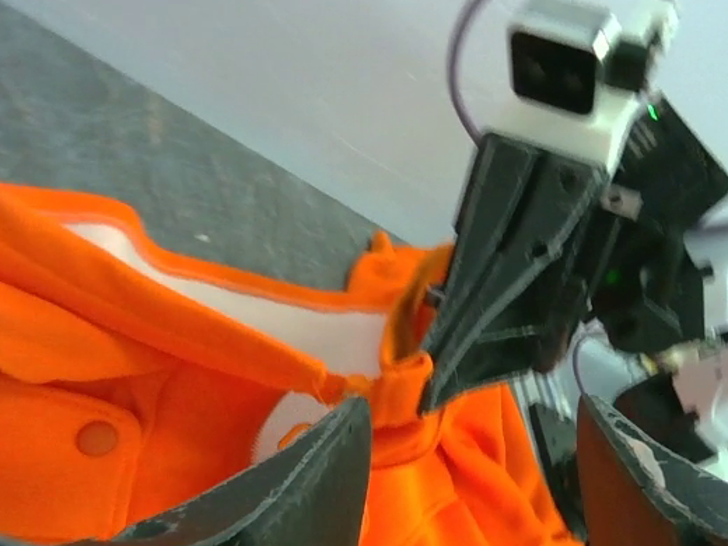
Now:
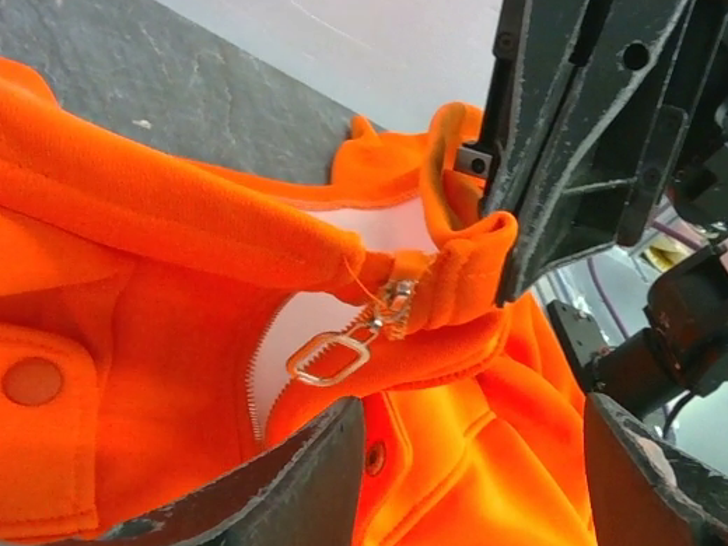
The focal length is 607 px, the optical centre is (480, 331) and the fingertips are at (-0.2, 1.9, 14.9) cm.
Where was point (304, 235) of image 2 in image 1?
[289, 359]
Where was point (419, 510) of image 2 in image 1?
out of view
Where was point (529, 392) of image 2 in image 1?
[489, 482]
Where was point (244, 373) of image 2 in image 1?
[250, 444]
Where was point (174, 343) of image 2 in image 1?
[200, 419]
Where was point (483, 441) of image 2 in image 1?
[440, 519]
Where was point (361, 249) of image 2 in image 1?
[324, 372]
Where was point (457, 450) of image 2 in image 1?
[411, 525]
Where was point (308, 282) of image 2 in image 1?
[295, 386]
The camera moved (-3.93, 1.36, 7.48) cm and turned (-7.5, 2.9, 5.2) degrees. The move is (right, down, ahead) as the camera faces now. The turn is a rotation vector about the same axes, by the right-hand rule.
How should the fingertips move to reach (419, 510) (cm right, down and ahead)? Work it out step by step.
Match in image 1: out of view, so can't triangulate
Estimated depth ≈ 26.4 cm
Right of the camera = (x - centre x) · depth / focal length = (419 - 480) · 26.4 / 607 = -2.7 cm
Down from the camera = (y - centre y) · depth / focal length = (510 - 331) · 26.4 / 607 = 7.8 cm
From the fingertips = (right, down, depth) - fingertips = (-2.7, 7.8, 26.4) - (-0.2, 1.9, 14.9) = (-2.5, 5.9, 11.5) cm
If I closed now, would that point be between the fingertips? no
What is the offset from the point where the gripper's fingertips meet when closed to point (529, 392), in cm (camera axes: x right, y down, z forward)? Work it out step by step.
Match in image 1: (489, 482)
Lens distortion: small
Corrected for the turn = (489, 482) rotated by (7.5, -2.9, -5.2) degrees = (468, 400)
Disparity in x = 468 - 529 = -61 px
Pixels from centre = 468 - 480 = -12 px
Depth = (focal length · move right - pixels from centre · move ahead) / disparity = (607 · (-3.93) - (-12) · 7.48) / (-61) = (-2385.51 - (-89.76)) / (-61) = -2295.75 / (-61) = 37.6 cm
Right of the camera = (x - centre x) · depth / focal length = (529 - 480) · 37.6 / 607 = 3.0 cm
Down from the camera = (y - centre y) · depth / focal length = (392 - 331) · 37.6 / 607 = 3.8 cm
From the fingertips = (right, down, depth) - fingertips = (3.0, 3.8, 37.6) - (-0.2, 1.9, 14.9) = (3.2, 1.9, 22.7) cm
If I closed now, would that point be between the fingertips? no
